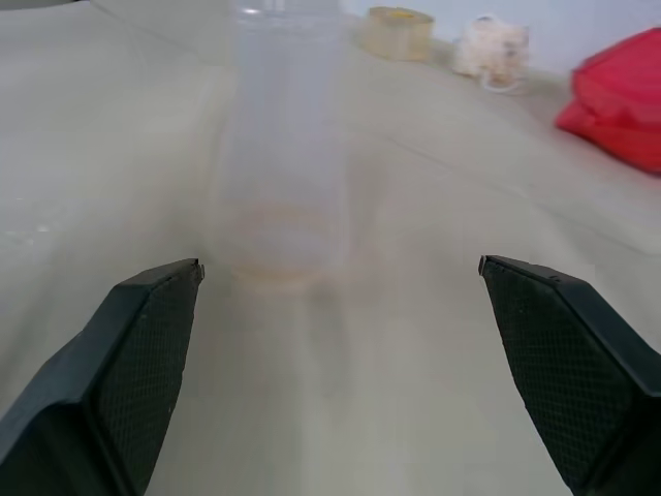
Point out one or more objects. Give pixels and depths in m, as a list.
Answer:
- tape roll (398,30): 0.569 m

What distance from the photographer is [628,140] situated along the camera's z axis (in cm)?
39.3

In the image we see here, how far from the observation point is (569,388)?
68mm

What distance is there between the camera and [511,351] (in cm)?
8.9

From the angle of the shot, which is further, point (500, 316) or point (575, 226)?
point (575, 226)

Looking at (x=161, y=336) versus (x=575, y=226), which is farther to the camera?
(x=575, y=226)

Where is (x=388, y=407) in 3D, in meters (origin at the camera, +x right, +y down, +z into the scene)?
(0.029, 0.071, 0.180)

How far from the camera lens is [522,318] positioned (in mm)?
84

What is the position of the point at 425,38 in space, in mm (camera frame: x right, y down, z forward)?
(148, -306, 591)

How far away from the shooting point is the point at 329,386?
18.8 centimetres

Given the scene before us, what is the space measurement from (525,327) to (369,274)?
0.542 ft

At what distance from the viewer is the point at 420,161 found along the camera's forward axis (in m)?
0.363

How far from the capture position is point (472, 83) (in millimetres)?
545

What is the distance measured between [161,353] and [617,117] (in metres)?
0.474

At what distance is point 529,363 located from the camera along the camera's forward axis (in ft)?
0.264

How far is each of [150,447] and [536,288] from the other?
76 millimetres

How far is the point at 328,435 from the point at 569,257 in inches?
8.38

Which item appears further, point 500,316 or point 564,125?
point 564,125
